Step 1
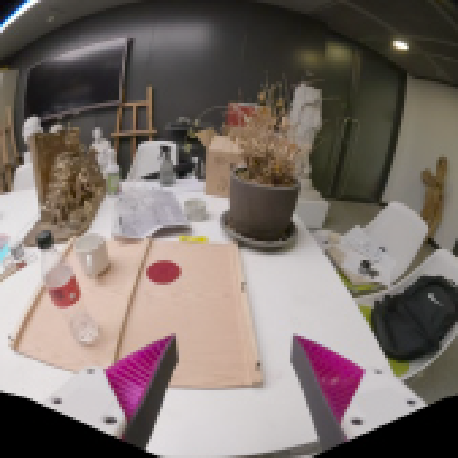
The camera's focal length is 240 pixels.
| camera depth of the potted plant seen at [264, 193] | 66 cm. |
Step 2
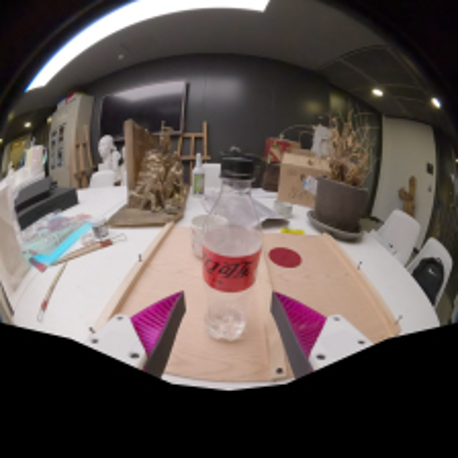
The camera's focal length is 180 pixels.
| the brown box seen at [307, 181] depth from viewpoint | 85 cm. |
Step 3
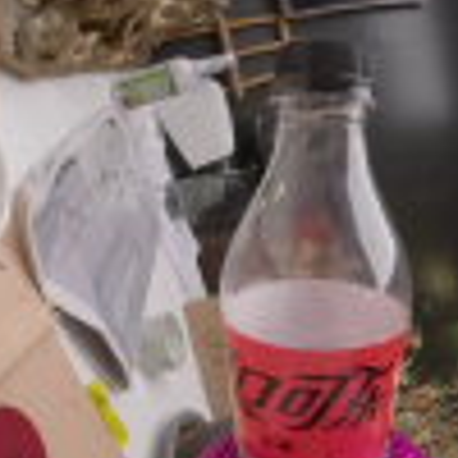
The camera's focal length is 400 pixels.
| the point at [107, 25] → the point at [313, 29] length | 192 cm. |
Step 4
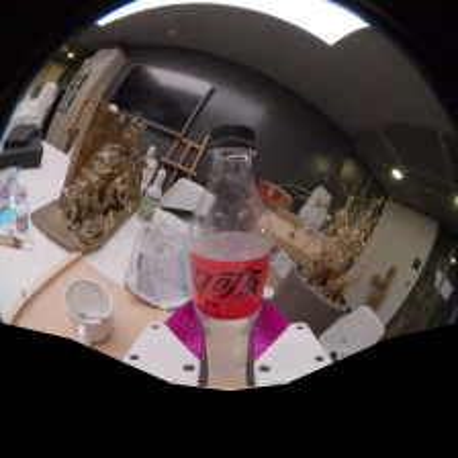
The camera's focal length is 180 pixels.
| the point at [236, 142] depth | 9 cm. |
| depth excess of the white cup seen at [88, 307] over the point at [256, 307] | 11 cm. |
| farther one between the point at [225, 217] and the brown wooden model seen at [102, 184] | The brown wooden model seen at [102, 184]. |
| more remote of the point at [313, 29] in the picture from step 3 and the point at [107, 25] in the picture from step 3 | The point at [313, 29] in the picture from step 3. |
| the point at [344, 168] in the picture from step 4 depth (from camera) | 247 cm. |
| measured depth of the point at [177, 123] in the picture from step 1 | 205 cm. |
